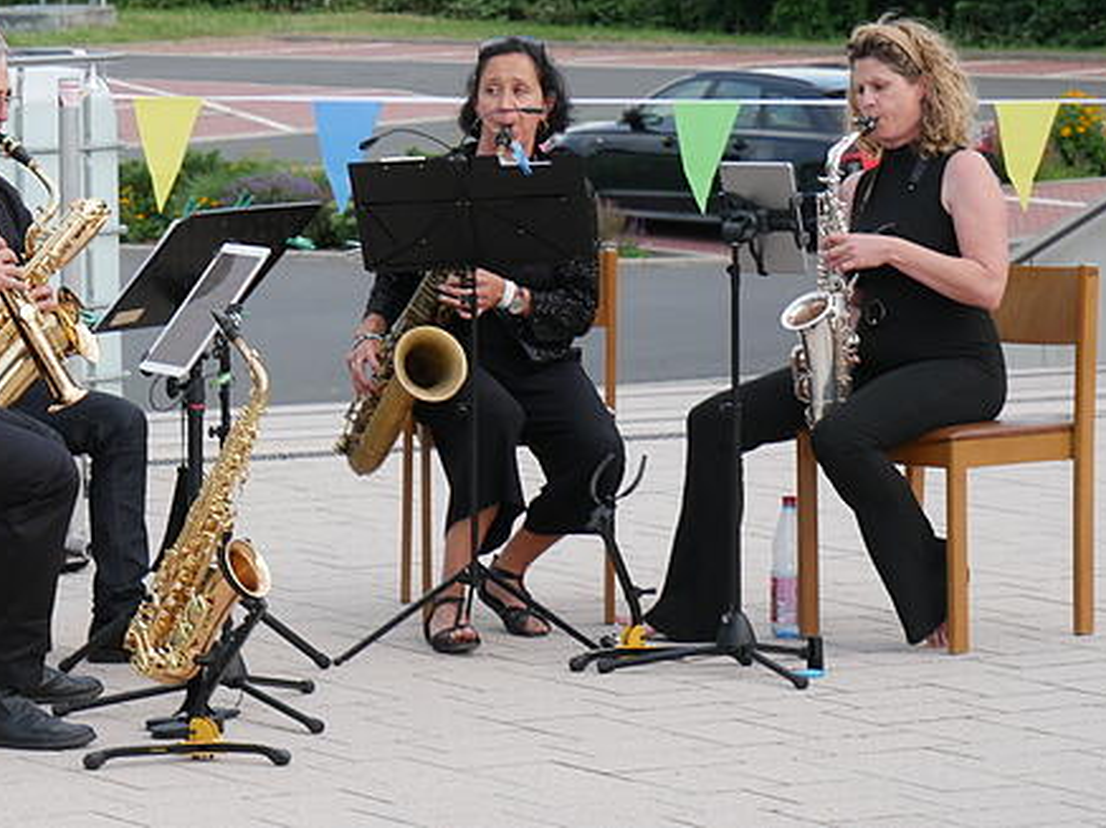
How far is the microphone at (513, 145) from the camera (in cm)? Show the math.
Edges: (501, 125), (528, 174)
Real size parallel to the image plane ≈ 14.5 cm
Size in pixels = √((528 − 501)² + (174 − 125)²) = 56 px
Focal length ≈ 5080 px
Distance = focal length × real size / size in pixels = 5080 × 14.5 / 56 = 1315.4 cm
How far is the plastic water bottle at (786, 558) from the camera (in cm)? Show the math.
Edges: (782, 496), (784, 639)
Real size parallel to the image plane ≈ 37.2 cm
Size in pixels = √((784 − 782)² + (639 − 496)²) = 143 px
Distance = focal length × real size / size in pixels = 5080 × 37.2 / 143 = 1321.5 cm
